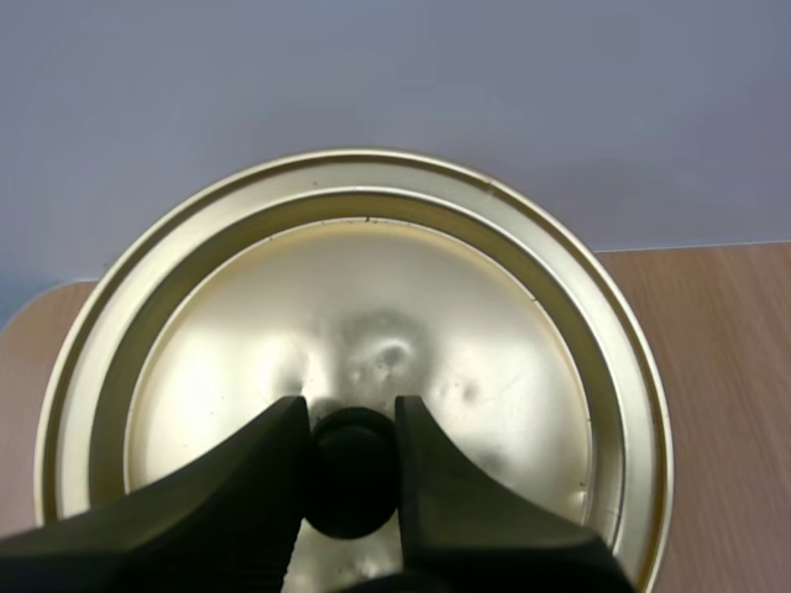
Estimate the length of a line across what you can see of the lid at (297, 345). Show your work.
Actual span ≈ 17.1 cm
Edges: (75, 321), (660, 385)
Span in the image = √((660 - 75)² + (385 - 321)²) = 588 px
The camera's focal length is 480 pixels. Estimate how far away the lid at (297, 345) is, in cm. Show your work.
Depth = focal length × actual span / span in the image = 480 × 17.1 / 588 = 14.0 cm
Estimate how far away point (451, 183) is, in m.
0.15
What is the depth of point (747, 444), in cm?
20.8
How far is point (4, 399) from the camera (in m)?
0.28
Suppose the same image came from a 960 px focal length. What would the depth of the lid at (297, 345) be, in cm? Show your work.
Depth = focal length × actual span / span in the image = 960 × 17.1 / 588 = 27.9 cm
